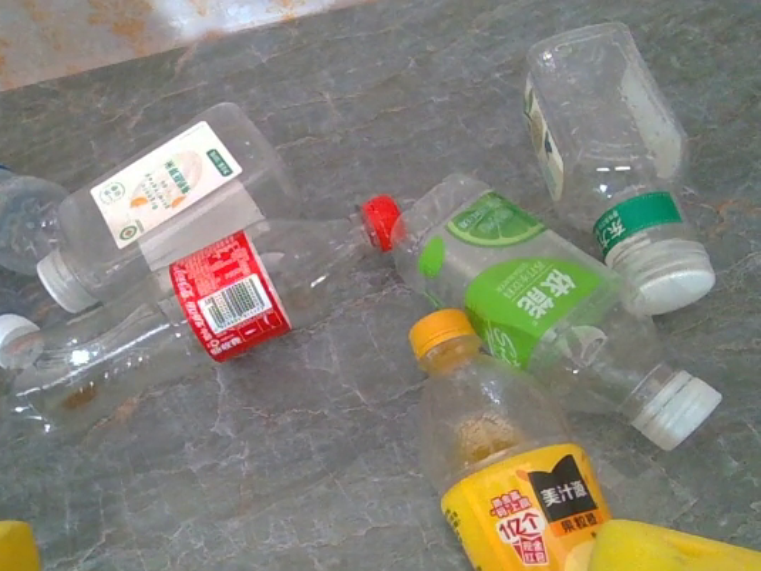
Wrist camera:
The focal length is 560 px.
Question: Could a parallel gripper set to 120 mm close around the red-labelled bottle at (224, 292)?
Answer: Yep

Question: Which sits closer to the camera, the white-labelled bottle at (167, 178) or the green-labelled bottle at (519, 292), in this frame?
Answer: The green-labelled bottle

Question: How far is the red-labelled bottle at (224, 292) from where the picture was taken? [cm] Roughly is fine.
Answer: 28 cm

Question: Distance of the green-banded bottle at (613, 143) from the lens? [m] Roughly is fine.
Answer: 0.28 m

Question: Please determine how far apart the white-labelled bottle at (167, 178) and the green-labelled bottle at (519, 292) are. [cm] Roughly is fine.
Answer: 22 cm

